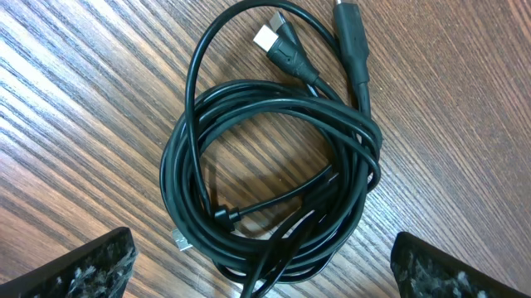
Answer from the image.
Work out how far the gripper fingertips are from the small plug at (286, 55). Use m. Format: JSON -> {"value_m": 0.077}
